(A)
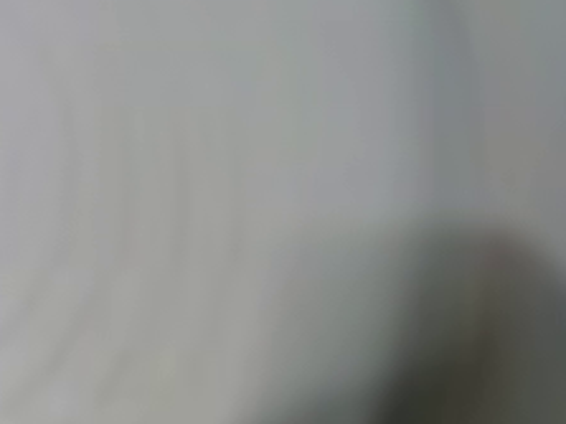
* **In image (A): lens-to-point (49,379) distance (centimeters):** 11.2
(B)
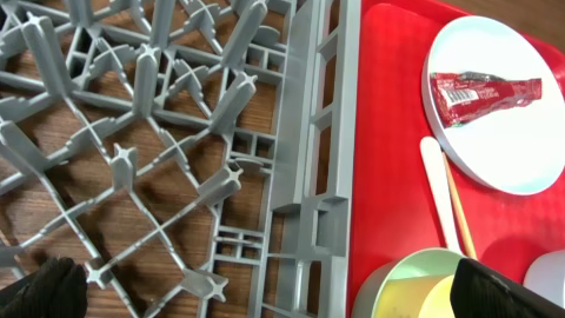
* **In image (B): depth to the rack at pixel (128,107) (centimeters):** 25.2
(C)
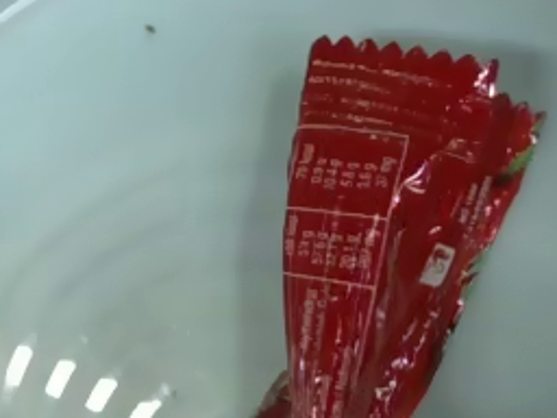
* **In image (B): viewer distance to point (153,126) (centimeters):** 25.2
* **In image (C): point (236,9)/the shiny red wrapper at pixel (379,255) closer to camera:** shiny red wrapper at pixel (379,255)
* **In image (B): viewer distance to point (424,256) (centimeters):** 27.4
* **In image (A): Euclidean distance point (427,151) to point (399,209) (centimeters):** 0.8
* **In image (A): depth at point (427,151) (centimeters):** 10.1
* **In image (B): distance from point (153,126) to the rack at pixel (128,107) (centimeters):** 2.1
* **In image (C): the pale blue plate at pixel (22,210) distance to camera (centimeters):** 11.2
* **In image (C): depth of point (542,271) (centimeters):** 9.7
